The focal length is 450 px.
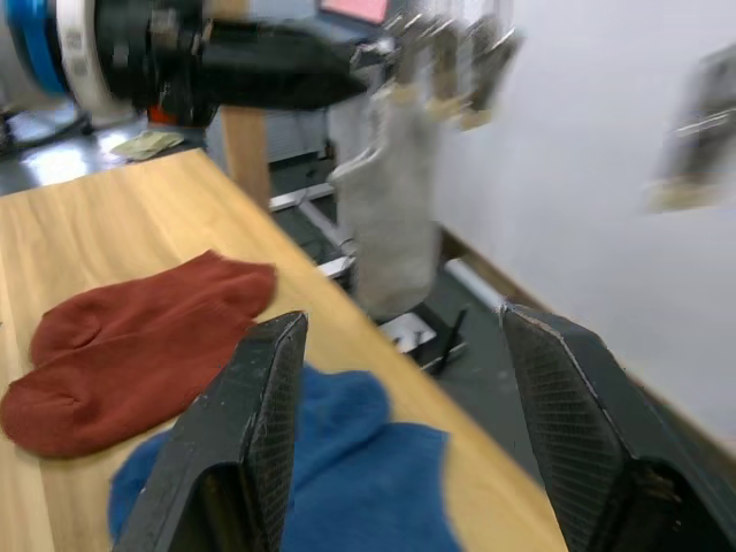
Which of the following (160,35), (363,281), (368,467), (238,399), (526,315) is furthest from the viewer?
(363,281)

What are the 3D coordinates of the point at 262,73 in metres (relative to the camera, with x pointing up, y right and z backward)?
(0.086, -0.045, -0.189)

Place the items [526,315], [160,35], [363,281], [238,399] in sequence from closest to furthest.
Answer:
[238,399] < [526,315] < [160,35] < [363,281]

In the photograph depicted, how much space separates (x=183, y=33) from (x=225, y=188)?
0.340 metres

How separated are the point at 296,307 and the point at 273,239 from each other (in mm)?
101

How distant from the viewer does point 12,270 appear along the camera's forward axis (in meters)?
0.404

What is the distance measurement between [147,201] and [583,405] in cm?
51.4

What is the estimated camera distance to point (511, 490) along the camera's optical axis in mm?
259

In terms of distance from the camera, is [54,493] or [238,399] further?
[54,493]

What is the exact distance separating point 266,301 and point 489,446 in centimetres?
20.6

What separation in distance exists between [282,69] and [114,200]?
38.8cm

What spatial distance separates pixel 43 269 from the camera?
406mm

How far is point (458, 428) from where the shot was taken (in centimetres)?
28.7

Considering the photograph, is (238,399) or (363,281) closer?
(238,399)

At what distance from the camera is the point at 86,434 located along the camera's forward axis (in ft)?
0.923

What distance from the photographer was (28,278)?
39.7 cm

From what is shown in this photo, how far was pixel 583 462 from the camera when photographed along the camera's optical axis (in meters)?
0.066

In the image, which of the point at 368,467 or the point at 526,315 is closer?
the point at 526,315

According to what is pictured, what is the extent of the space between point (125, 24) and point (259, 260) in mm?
255

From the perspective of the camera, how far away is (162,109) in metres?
0.202

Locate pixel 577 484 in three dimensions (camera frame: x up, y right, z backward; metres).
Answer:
(-0.032, 0.032, -0.068)

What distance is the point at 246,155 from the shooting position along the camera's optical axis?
21.01 inches

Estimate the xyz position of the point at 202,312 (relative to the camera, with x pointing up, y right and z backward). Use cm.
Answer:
(-2.9, -12.8, -34.7)
